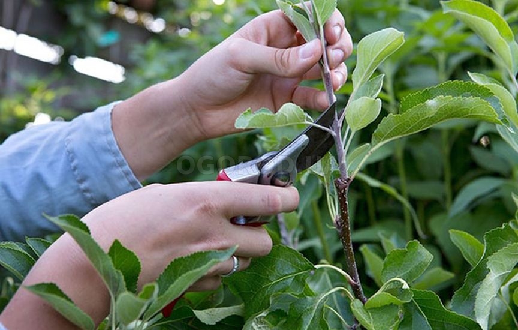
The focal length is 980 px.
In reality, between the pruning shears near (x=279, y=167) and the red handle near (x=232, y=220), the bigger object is the pruning shears.
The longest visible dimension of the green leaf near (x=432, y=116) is 8.9 centimeters.
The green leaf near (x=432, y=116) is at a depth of 74.0 centimeters.
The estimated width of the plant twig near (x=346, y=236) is 0.8 centimeters.
